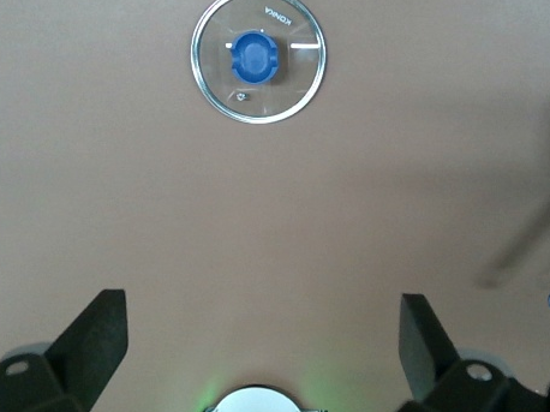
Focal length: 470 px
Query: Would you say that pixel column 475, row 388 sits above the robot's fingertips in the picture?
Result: No.
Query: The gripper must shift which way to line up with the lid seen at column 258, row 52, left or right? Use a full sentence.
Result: With respect to the fingers, the lid seen at column 258, row 52 is located on the left.
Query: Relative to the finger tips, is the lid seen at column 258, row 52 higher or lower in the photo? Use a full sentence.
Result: In the photo, the lid seen at column 258, row 52 appears higher than the finger tips.
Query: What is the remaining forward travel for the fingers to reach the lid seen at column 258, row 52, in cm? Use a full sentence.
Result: The axial distance from the jaws to the lid seen at column 258, row 52 is 39.3 centimeters.
